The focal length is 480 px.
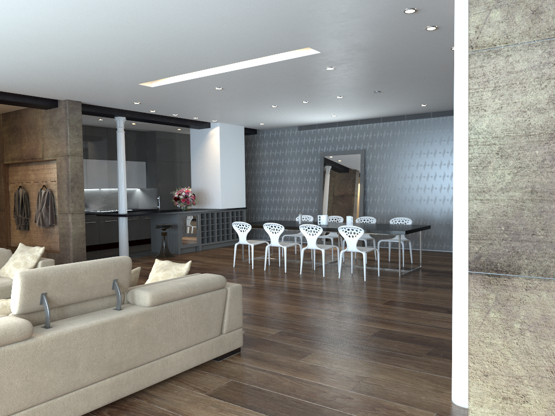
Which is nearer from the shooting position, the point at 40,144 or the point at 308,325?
the point at 308,325

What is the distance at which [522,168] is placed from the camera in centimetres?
208

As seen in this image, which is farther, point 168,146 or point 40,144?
point 168,146

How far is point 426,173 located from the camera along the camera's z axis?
34.3ft

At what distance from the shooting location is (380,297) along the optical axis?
6094 millimetres

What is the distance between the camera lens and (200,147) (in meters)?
11.8

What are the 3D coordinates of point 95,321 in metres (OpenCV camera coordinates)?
(-1.14, 0.71, 3.00)

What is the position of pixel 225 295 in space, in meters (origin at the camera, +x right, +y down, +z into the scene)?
(-0.43, 0.72, 3.95)

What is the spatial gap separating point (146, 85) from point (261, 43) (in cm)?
274

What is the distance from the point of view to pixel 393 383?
3.42 m

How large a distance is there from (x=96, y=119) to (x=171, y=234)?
10.1ft

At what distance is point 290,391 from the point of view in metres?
3.31

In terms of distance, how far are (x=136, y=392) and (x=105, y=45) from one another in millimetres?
3725

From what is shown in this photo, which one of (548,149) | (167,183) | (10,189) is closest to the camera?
(548,149)

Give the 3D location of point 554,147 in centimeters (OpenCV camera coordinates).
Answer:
(116, -25, 200)

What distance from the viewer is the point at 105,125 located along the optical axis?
11.7 metres

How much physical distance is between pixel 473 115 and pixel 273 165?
10695 millimetres

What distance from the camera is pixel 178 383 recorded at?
3.48 metres

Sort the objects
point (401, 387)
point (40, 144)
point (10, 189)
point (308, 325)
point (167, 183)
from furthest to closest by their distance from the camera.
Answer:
1. point (167, 183)
2. point (10, 189)
3. point (40, 144)
4. point (308, 325)
5. point (401, 387)

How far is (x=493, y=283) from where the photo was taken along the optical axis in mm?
2164

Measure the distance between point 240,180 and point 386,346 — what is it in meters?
8.34

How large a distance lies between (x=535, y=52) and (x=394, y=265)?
6806 millimetres

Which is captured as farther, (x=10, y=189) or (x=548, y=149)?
(x=10, y=189)
